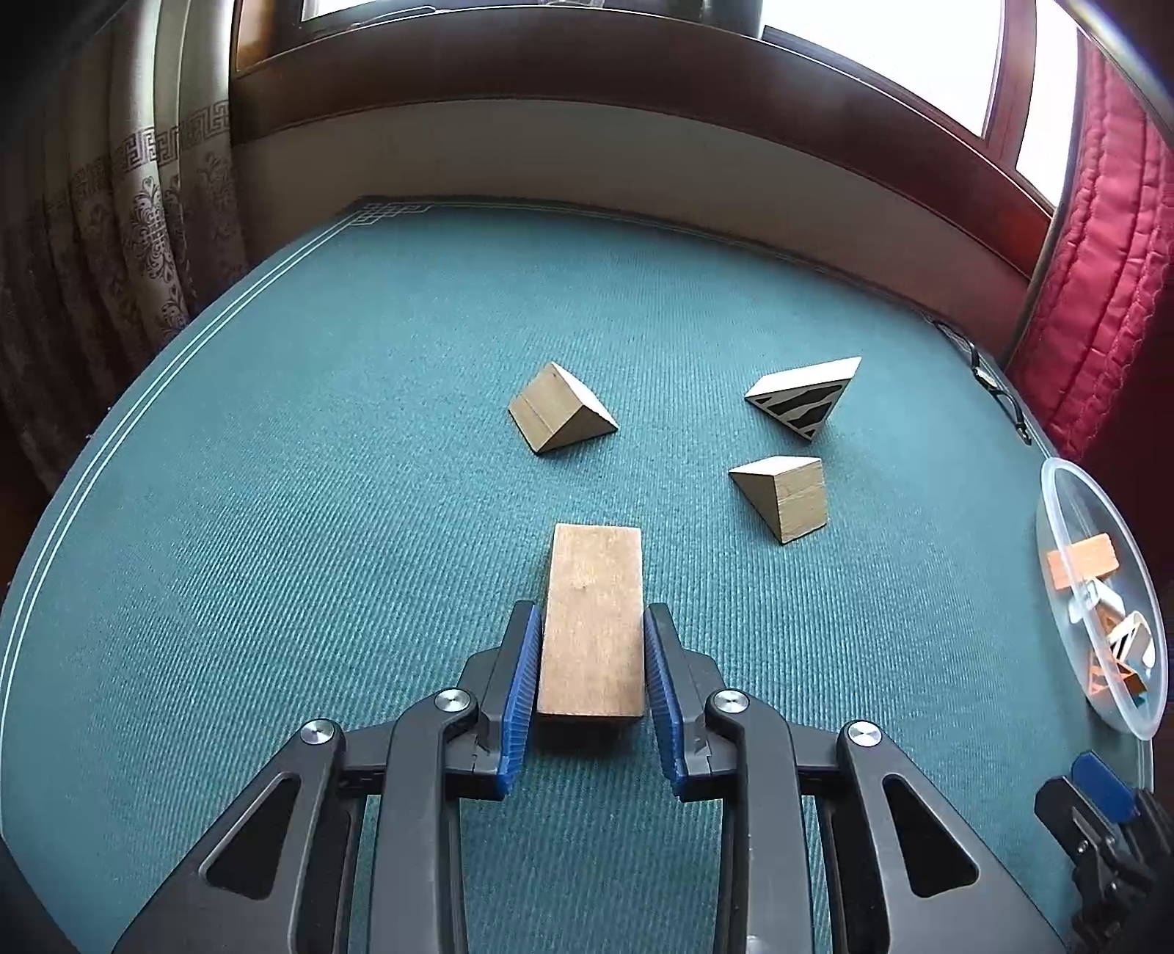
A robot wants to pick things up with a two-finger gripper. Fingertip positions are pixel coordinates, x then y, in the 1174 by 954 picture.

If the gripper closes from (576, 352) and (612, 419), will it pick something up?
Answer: No

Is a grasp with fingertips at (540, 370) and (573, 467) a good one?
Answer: Yes

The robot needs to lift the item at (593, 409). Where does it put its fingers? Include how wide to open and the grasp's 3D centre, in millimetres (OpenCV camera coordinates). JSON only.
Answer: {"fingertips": [[510, 364], [590, 480]], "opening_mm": 76, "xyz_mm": [-17, -34, 182]}

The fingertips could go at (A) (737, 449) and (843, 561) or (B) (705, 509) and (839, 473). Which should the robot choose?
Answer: B

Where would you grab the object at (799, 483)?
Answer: [[710, 511], [836, 472]]

